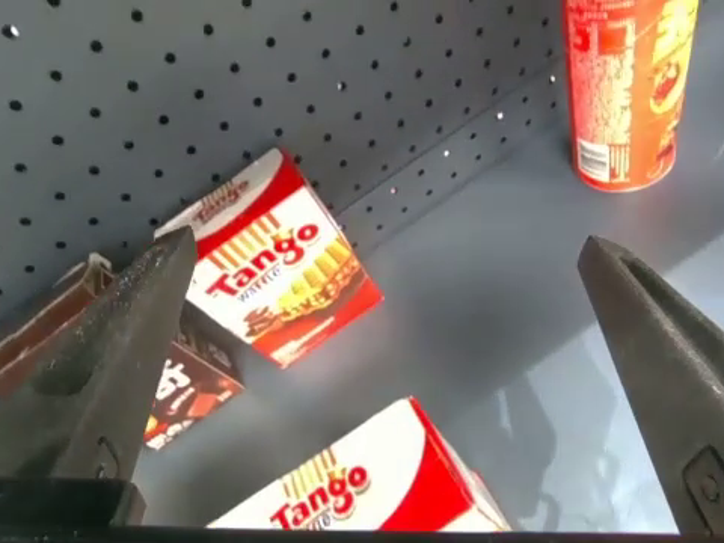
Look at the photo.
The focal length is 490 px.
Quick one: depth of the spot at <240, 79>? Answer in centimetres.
28.4 centimetres

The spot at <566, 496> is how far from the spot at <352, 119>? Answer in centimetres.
26.2 centimetres

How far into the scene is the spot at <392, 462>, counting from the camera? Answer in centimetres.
17.0 centimetres

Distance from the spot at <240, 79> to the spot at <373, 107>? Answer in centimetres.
9.2 centimetres

